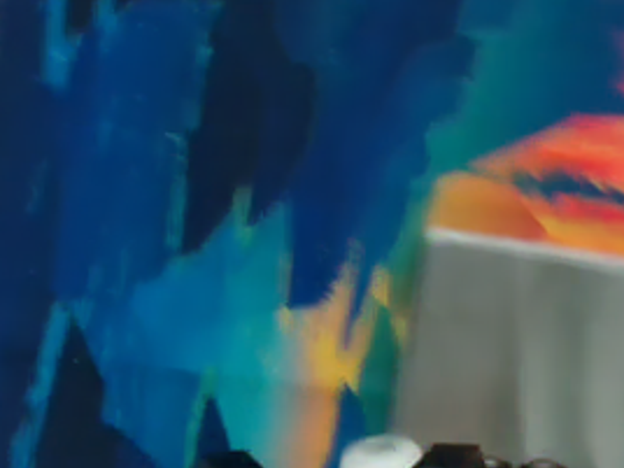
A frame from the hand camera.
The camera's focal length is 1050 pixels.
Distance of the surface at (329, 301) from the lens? about 43.1 cm
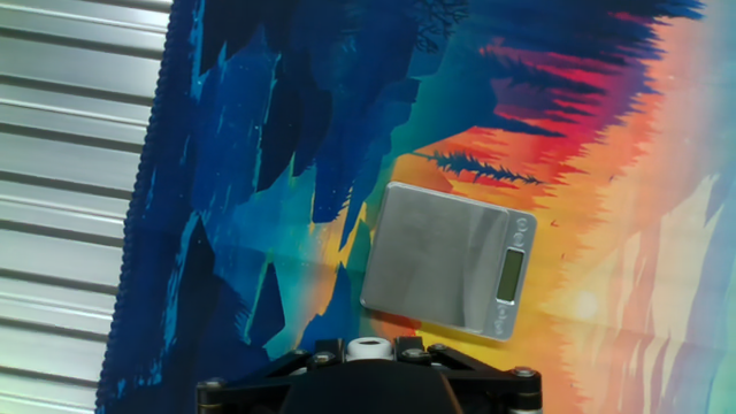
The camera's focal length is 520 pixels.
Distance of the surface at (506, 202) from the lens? about 39.8 cm
